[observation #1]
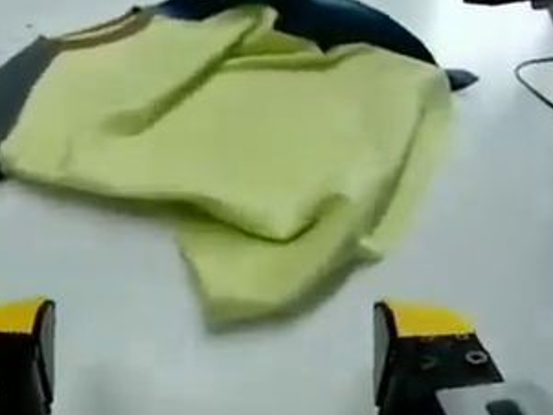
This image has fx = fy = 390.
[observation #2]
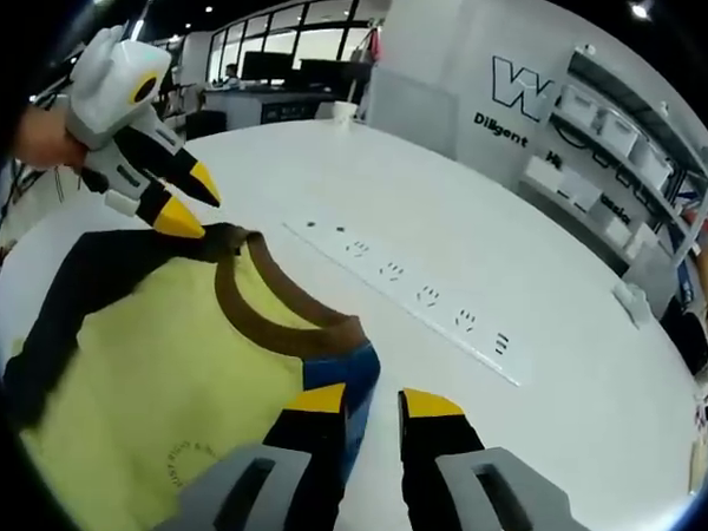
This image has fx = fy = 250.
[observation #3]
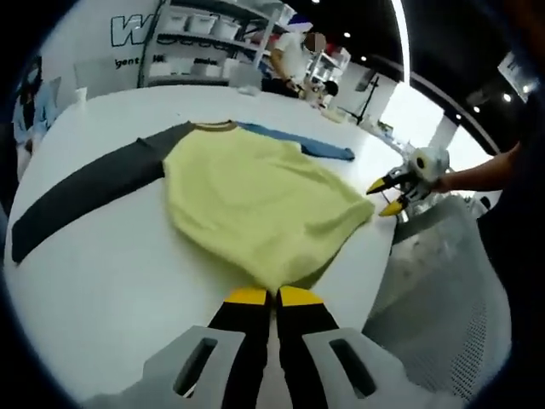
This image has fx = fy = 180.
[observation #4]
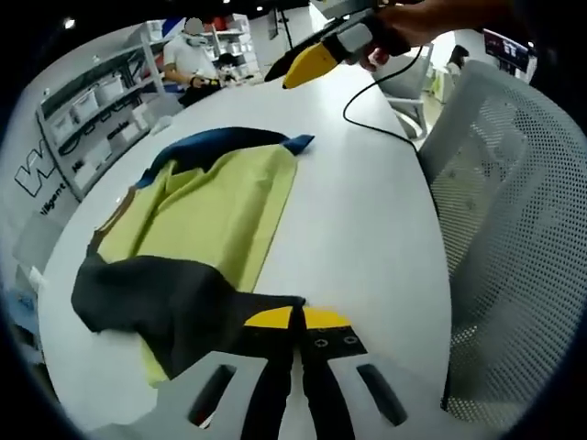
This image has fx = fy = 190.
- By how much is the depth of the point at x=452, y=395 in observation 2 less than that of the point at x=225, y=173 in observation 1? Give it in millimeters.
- 67 mm
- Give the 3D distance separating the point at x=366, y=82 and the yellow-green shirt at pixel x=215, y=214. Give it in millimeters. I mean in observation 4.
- ~739 mm
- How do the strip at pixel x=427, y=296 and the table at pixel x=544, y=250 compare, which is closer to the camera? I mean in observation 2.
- the strip
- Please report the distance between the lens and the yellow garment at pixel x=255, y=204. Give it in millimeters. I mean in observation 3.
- ~237 mm
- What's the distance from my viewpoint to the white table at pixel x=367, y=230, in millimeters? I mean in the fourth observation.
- ~157 mm
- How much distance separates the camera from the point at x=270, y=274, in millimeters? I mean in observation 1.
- ~166 mm
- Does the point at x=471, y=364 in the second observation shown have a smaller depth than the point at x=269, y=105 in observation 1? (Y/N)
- Y
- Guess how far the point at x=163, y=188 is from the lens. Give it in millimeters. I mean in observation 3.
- ~206 mm
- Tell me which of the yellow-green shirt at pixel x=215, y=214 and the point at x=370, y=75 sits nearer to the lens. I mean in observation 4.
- the yellow-green shirt at pixel x=215, y=214
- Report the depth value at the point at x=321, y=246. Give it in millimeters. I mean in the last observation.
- ~155 mm
